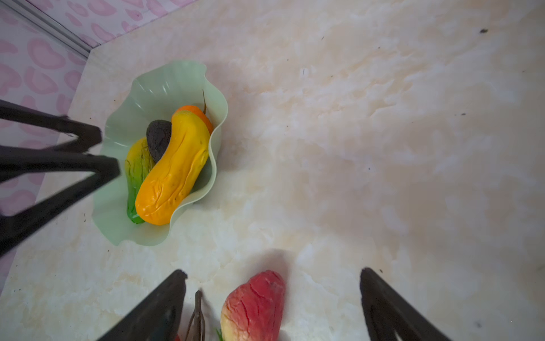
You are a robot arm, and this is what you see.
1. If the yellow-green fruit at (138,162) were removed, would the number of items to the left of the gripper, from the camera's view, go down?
Yes.
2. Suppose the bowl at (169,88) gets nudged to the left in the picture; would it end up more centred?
No.
